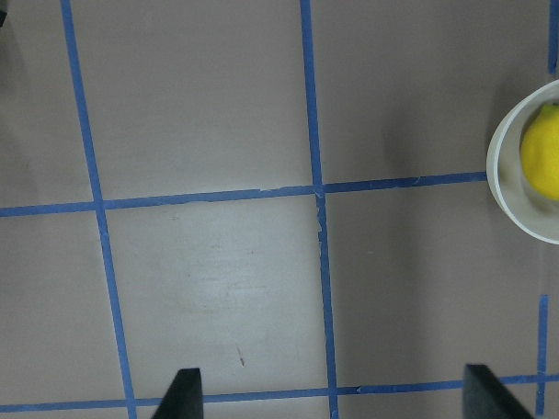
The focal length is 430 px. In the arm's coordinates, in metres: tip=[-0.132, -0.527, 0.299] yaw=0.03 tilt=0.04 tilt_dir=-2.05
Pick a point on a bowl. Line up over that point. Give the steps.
Bowl: at (556, 222)
Going straight down, the gripper lands at: (314, 234)
Gap right in the picture ≈ 0.242 m
Gap up in the picture ≈ 0.014 m
Picture right, in the arm's axes = (cos(yaw), sin(yaw)) = (cos(0.03), sin(0.03)) = (1.000, 0.030)
Picture up, in the arm's axes = (-sin(yaw), cos(yaw)) = (-0.030, 1.000)
Move = gap right × picture right + gap up × picture up = 0.242 × (1.000, 0.030) + 0.014 × (-0.030, 1.000) = (0.242, 0.021) m
Goal = tip + move = (-0.132, -0.527) + (0.242, 0.021) = (0.110, -0.506) m
Length of the move = √(0.242² + 0.021²) = 0.243 m
Already lined up (within 0.02 m)? 0.243 ≥ 0.02, so no
